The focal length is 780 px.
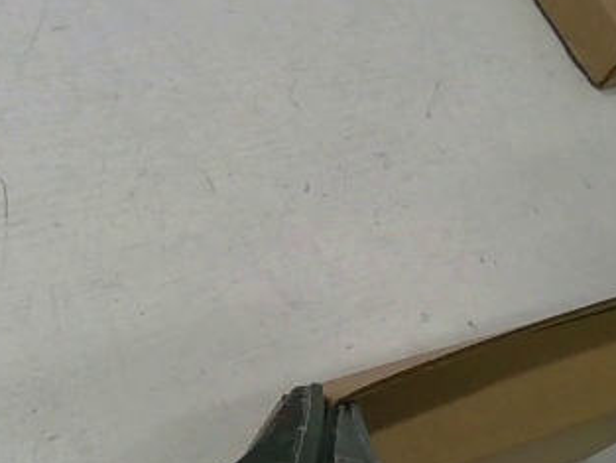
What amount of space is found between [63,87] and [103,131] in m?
0.022

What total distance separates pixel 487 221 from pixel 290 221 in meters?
0.081

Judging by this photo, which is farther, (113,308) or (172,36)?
(172,36)

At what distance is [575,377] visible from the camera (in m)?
0.177

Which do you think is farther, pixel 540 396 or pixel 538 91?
pixel 538 91

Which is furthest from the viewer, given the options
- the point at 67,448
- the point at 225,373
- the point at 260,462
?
the point at 225,373

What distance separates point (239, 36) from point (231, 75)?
0.021 meters

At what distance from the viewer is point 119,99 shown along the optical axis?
290mm

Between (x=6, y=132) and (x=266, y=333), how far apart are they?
0.111 metres

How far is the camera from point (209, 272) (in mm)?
262

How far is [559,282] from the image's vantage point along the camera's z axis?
29.9cm

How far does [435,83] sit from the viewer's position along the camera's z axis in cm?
33.8

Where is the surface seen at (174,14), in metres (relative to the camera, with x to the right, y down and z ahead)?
(-0.052, -0.084, 0.318)

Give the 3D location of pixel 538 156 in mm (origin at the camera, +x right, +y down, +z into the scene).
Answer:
(99, -32, 332)

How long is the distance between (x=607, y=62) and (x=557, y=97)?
28 mm

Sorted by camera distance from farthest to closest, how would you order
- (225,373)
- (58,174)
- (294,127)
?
1. (294,127)
2. (58,174)
3. (225,373)

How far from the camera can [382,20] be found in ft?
1.146

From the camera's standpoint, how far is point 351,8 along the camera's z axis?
1.142 feet

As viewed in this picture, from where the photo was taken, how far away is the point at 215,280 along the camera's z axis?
10.26 inches

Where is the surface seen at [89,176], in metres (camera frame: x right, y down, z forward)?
(-0.073, -0.018, 0.269)

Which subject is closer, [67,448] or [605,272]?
[67,448]

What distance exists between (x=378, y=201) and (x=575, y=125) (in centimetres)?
11.3

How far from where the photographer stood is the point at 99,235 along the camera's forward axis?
0.259 metres
